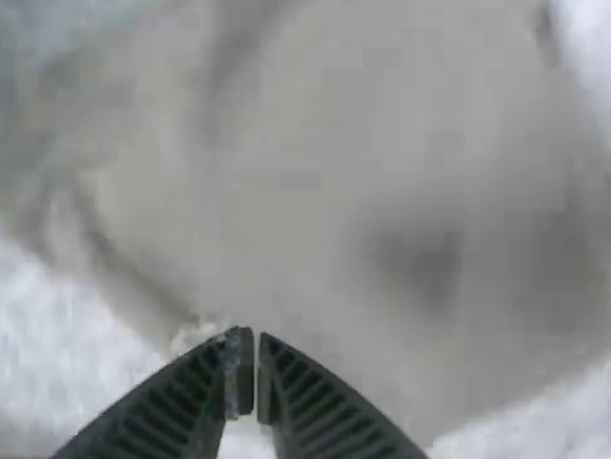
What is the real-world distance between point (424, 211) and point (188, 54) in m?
0.090

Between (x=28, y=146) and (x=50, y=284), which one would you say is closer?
(x=28, y=146)

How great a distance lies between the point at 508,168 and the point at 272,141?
2.98 inches

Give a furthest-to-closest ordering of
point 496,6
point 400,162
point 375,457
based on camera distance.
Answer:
point 400,162 → point 496,6 → point 375,457

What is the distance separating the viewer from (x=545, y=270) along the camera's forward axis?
20.1 cm

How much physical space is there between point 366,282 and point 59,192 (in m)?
0.110

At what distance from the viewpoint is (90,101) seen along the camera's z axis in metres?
0.178

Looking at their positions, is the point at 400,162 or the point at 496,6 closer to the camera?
the point at 496,6

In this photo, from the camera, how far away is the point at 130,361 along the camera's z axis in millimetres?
224

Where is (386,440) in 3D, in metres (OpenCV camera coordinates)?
(0.014, 0.035, 0.095)

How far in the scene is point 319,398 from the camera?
0.110 m

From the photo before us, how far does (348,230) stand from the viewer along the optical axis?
19.6cm

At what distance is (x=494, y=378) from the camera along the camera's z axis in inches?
8.79

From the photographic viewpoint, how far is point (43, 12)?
0.547ft

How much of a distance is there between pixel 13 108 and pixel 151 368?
0.355 ft

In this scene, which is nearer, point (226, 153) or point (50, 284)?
point (226, 153)

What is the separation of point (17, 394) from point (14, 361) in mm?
18

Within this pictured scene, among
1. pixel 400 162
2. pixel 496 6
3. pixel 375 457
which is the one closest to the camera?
pixel 375 457

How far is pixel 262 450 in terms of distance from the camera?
0.805ft

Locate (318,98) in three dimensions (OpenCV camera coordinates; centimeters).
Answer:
(0.4, -4.0, 17.6)

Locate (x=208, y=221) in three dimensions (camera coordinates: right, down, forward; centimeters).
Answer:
(-3.3, -0.3, 19.5)

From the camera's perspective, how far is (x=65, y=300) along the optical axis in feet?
0.695

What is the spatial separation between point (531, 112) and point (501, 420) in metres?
0.127
